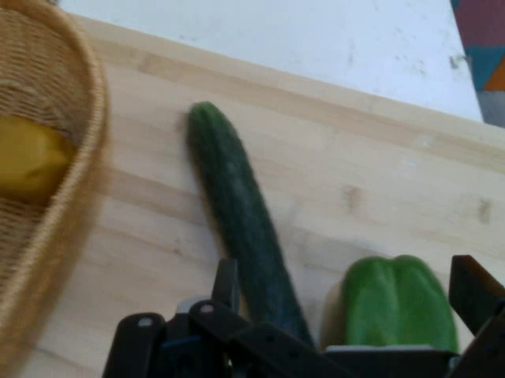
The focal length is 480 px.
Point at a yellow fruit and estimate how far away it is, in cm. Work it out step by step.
Pixel: (35, 153)
Edge pixels: (37, 124), (37, 202)
Apparent size = 202 − 124 = 78 px
Real size ≈ 5.4 cm
Depth = focal length × real size / apparent size = 480 × 5.4 / 78 = 33.2 cm
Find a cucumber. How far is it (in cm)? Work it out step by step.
Pixel: (218, 153)
Edge pixels: (221, 236), (270, 218)
Apparent size = √((270 − 221)² + (236 − 218)²) = 52 px
Real size ≈ 3.6 cm
Depth = focal length × real size / apparent size = 480 × 3.6 / 52 = 33.2 cm
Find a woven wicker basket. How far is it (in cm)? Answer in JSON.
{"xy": [51, 75], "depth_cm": 40.2}
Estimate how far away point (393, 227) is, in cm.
35.9
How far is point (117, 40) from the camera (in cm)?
44.0
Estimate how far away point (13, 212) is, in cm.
36.1
